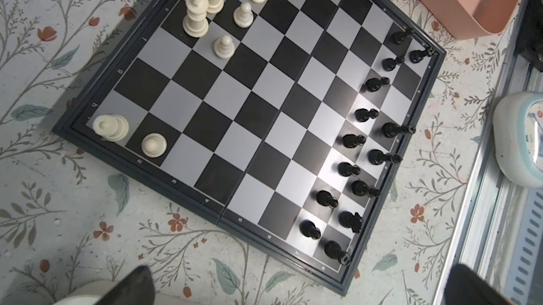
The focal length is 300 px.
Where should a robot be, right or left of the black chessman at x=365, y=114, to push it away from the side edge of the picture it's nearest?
right
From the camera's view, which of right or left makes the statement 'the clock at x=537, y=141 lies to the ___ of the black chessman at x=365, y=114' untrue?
left
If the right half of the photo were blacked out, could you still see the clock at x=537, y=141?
no
